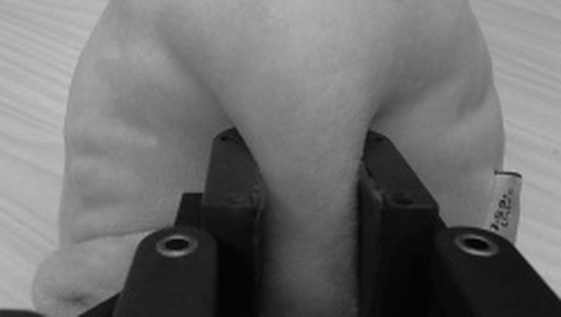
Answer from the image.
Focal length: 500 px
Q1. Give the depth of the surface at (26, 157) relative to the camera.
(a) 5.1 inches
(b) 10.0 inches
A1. b

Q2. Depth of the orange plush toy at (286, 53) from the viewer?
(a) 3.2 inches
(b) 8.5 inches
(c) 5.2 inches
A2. a

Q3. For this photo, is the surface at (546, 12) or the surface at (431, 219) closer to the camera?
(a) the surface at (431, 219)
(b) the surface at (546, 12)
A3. a

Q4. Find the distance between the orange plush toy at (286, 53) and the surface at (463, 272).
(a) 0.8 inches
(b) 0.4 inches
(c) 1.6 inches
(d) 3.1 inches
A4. c

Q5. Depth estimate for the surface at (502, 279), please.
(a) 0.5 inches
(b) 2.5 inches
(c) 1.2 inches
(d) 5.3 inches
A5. b

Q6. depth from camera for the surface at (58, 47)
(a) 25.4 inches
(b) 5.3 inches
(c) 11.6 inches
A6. c

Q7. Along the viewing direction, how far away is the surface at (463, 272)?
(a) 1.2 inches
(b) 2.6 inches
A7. b

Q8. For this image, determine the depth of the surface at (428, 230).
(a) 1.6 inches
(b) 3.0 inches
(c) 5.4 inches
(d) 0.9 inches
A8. b

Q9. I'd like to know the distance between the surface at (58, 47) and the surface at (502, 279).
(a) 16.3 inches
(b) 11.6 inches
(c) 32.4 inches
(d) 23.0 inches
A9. b

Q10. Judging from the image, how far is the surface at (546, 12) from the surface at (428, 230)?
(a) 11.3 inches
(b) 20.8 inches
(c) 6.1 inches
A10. a

